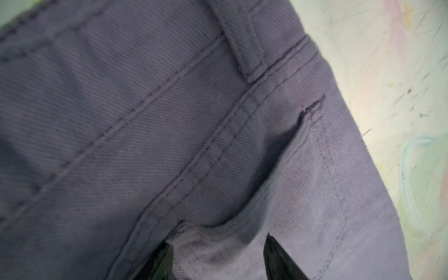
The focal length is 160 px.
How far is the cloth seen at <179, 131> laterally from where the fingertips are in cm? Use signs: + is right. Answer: -2
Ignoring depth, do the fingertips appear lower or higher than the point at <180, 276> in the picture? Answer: higher
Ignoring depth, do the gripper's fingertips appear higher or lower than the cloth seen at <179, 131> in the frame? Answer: lower
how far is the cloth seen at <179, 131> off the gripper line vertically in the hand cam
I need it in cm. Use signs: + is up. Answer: 6
